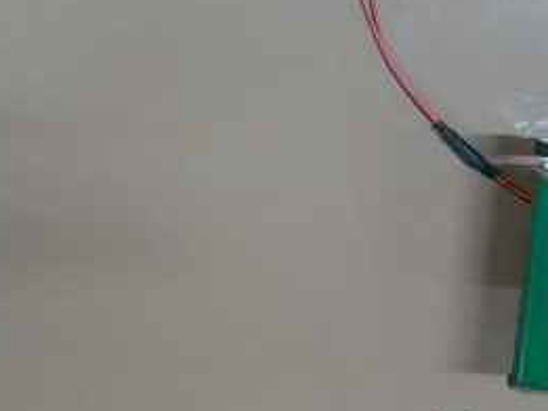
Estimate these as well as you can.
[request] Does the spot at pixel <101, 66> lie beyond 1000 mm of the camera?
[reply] no
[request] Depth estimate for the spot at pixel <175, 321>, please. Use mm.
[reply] 636 mm
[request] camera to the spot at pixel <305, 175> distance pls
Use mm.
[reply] 610 mm
